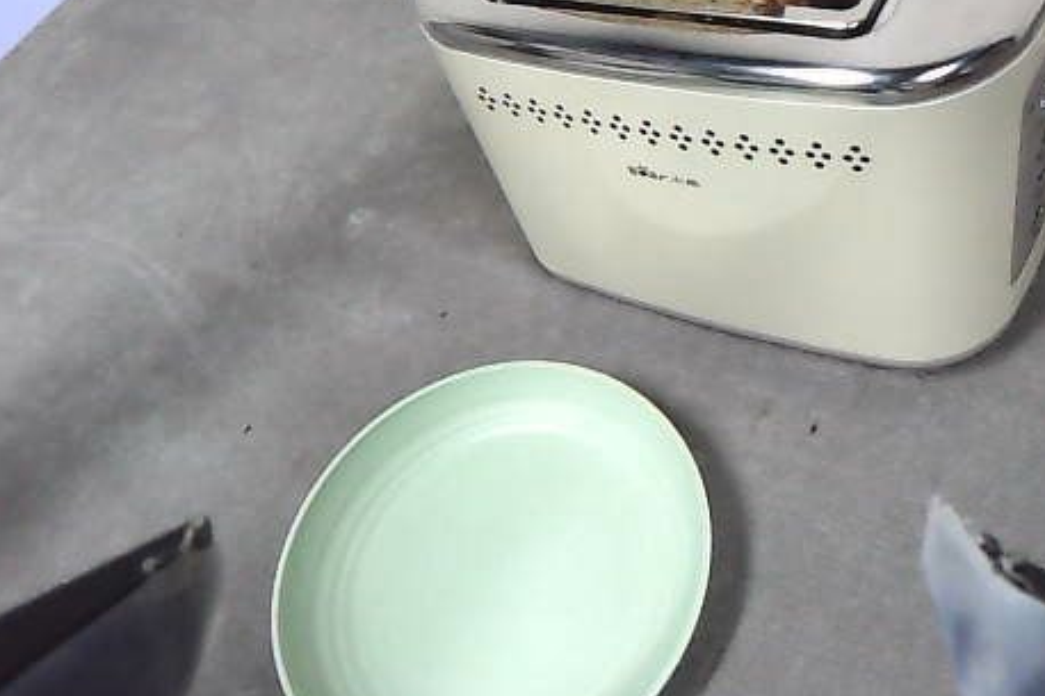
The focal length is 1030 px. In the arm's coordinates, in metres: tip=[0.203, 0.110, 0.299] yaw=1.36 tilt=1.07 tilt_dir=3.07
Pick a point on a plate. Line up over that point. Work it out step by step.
Plate: at (493, 583)
Where the gripper would land: below the image
Offset right in the image ≈ -0.108 m
Offset up in the image ≈ 0.143 m
Image right, in the arm's axes = (cos(yaw), sin(yaw)) = (cos(1.36), sin(1.36)) = (0.209, 0.978)
Image up, in the arm's axes = (-sin(yaw), cos(yaw)) = (-0.978, 0.209)
Move = offset right × image right + offset up × image up = -0.108 × (0.209, 0.978) + 0.143 × (-0.978, 0.209) = (-0.162, -0.076) m
Target = tip + move = (0.203, 0.110) + (-0.162, -0.076) = (0.041, 0.034) m
Length of the move = √((-0.162)² + (-0.076)²) = 0.179 m
Lined up before moving (within 0.02 m)? 0.179 ≥ 0.02, so no
